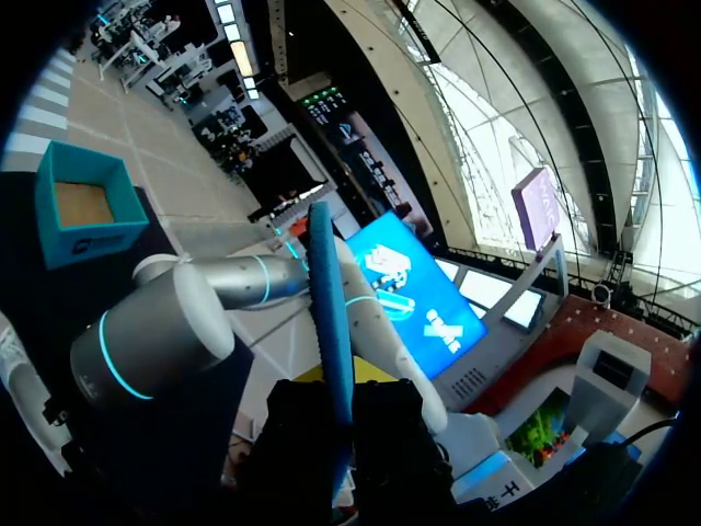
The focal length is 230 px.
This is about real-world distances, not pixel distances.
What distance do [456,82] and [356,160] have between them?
13.834 ft

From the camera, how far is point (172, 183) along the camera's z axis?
2523mm

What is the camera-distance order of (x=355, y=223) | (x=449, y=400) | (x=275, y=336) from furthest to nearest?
1. (x=355, y=223)
2. (x=275, y=336)
3. (x=449, y=400)

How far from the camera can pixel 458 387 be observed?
2212mm

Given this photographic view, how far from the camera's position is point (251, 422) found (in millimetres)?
1479

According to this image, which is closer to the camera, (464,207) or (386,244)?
(386,244)

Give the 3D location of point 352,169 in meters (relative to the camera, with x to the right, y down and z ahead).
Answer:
(0.115, -3.250, 7.125)

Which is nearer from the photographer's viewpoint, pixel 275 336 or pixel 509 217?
pixel 275 336

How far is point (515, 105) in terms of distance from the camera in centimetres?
373.1

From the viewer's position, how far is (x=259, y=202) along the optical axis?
7.346 metres

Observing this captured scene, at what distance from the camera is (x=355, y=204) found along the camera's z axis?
26.191ft

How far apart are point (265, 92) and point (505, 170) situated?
7.759m

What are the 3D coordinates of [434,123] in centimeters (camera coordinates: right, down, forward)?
(265.7, -450.4, 582.0)

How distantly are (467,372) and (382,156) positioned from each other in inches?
272.40

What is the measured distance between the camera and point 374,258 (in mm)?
1489

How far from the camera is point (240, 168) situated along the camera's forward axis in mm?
6145

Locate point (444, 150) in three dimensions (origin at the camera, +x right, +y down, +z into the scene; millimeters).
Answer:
(3039, -3747, 6252)

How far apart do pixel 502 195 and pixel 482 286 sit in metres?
3.531

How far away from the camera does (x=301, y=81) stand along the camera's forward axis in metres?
5.717

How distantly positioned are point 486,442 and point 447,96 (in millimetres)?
7695

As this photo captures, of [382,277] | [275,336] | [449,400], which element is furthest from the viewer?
[275,336]

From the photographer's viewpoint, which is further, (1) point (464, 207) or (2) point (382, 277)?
(1) point (464, 207)

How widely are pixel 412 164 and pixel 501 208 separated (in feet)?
11.228
